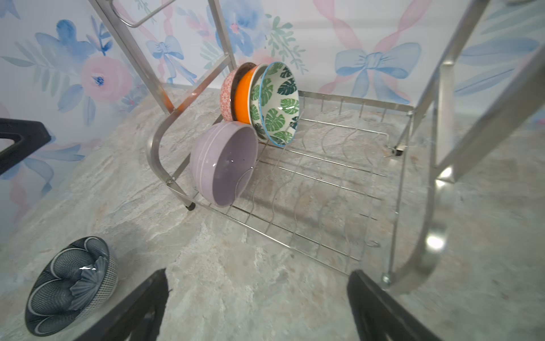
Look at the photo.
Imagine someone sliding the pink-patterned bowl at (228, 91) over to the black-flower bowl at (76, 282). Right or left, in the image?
left

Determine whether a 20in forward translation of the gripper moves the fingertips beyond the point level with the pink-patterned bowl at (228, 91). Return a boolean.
true

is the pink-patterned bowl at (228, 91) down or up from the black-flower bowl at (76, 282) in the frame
up

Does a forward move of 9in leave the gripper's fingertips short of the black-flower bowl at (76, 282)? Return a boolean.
false

